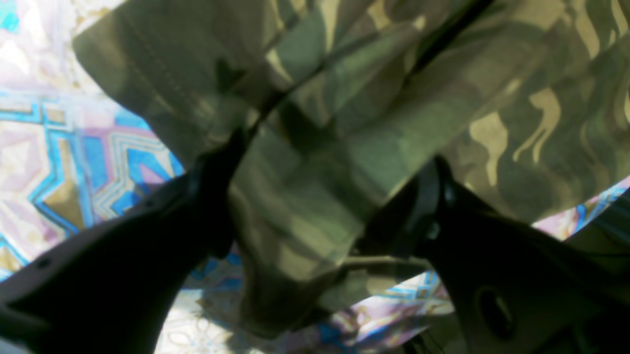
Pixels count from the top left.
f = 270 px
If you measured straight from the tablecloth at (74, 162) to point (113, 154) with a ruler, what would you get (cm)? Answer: Around 1.4 cm
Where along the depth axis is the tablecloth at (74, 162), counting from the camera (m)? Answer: Around 0.092 m
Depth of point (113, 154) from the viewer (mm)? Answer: Around 92 mm
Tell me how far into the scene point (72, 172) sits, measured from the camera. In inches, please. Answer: Around 3.7 in
